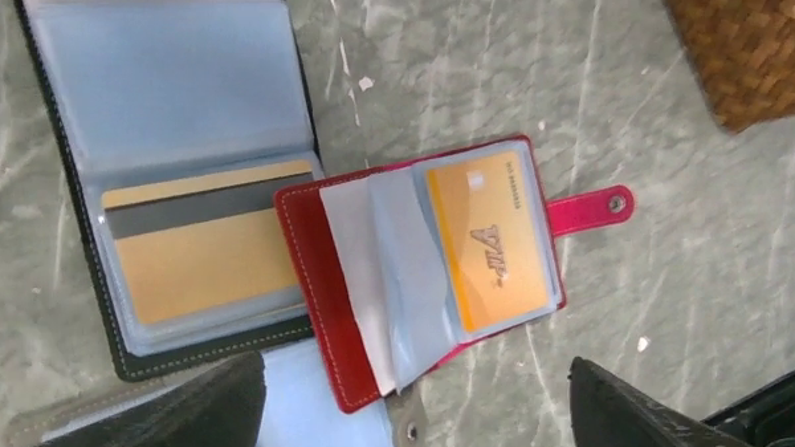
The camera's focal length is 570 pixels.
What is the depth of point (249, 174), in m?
0.247
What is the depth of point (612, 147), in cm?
36.8
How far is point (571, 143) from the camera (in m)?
0.351
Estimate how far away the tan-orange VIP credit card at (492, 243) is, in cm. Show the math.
Physical size ≈ 8.7 cm
Edges: (471, 160), (512, 319)
Size in pixels = sqrt((512 - 471)^2 + (319 - 160)^2) = 164 px
Distance = focal length * physical size / size in pixels = 570 * 8.7 / 164 = 30.2 cm
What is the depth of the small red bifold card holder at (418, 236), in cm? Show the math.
Physical size ≈ 9.8 cm
Edges: (437, 154), (496, 333)
Size in pixels = sqrt((496 - 437)^2 + (333 - 154)^2) = 188 px
Distance = focal length * physical size / size in pixels = 570 * 9.8 / 188 = 29.7 cm
